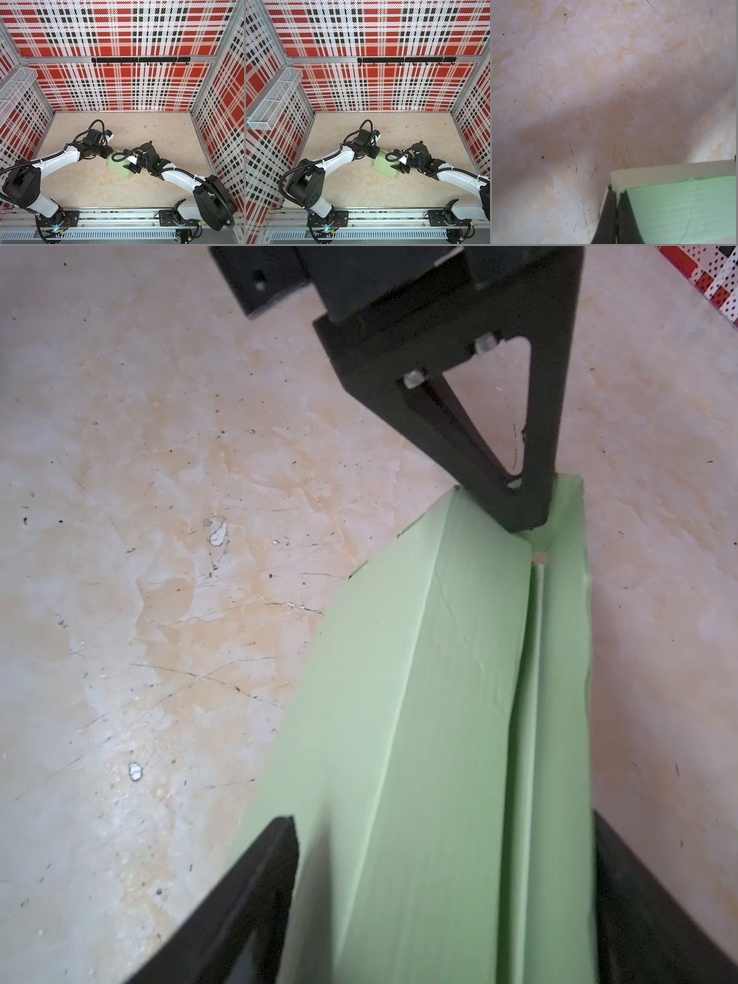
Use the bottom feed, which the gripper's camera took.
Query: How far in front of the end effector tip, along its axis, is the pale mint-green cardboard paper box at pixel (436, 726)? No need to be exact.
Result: 2 cm more.
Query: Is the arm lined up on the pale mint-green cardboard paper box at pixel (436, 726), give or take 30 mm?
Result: Yep
